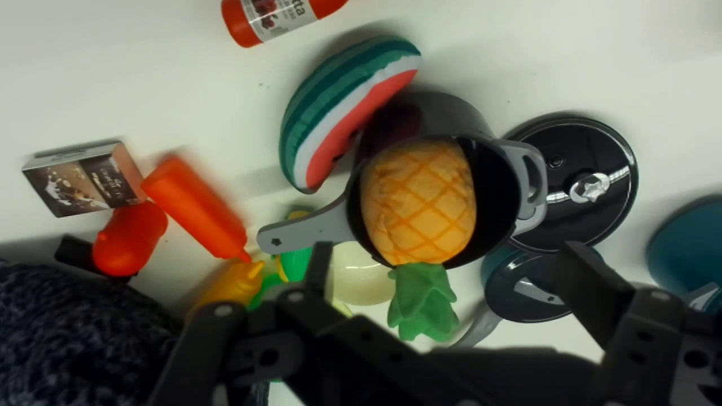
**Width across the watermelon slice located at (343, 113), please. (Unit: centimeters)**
4.7

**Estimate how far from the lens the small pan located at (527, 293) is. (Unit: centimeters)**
40.2

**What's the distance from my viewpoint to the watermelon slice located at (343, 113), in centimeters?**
26.7

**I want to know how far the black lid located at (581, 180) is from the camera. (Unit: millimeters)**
321

